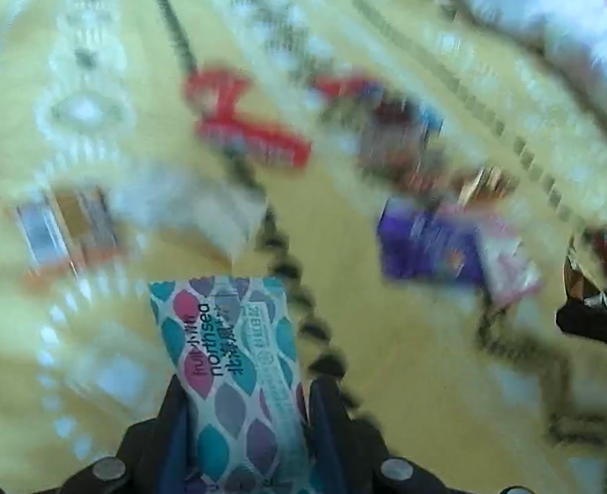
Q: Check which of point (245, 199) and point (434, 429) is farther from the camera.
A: Point (245, 199), I'd say.
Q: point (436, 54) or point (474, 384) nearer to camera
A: Looks like point (474, 384).
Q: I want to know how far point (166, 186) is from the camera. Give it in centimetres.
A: It's roughly 23.5cm from the lens.
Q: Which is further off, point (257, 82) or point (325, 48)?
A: Point (325, 48) is the more distant one.
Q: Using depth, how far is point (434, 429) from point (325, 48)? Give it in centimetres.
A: Just about 42.3cm.
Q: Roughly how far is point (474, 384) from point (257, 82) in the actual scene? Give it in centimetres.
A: I'd say 29.6cm.
